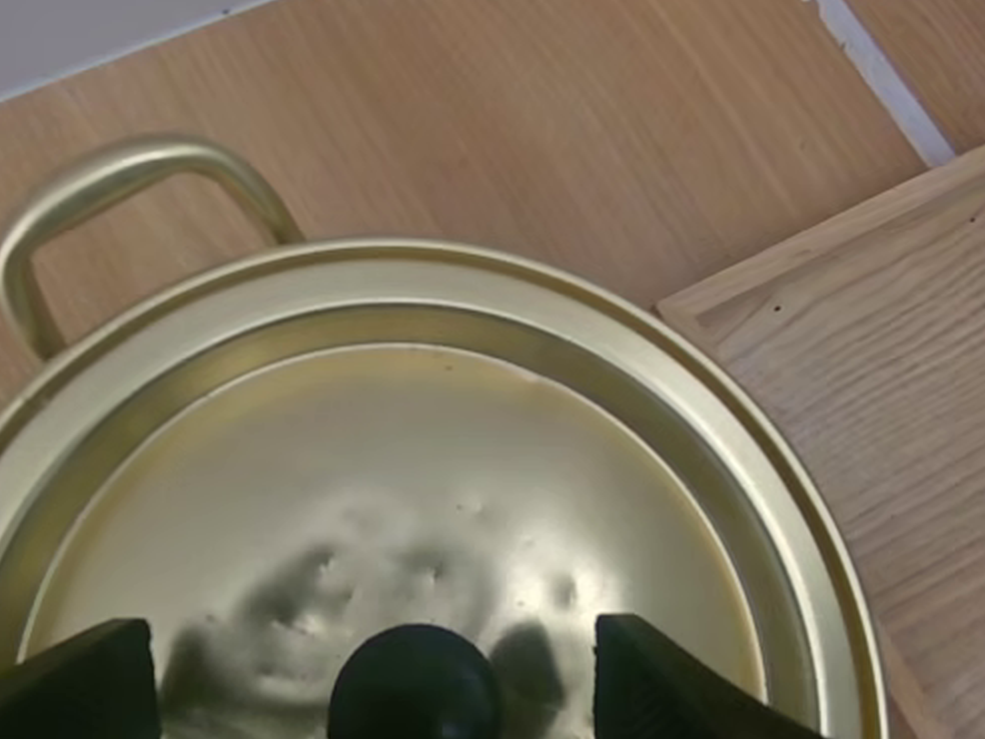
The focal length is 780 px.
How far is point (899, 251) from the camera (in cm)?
23.6
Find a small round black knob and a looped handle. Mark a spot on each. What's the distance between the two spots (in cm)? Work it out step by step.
Small round black knob: at (415, 717), depth: about 10.5 cm
Looped handle: at (117, 175), depth: about 13.0 cm
Offset across the image: about 9.7 cm
Depth offset = 13.0 - 10.5 = 2.5 cm
Distance = sqrt(offset across the image^2 + depth offset^2) = sqrt(9.7^2 + 2.5^2) = 10.0 cm
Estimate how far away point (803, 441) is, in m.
0.220
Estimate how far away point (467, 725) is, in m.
0.106
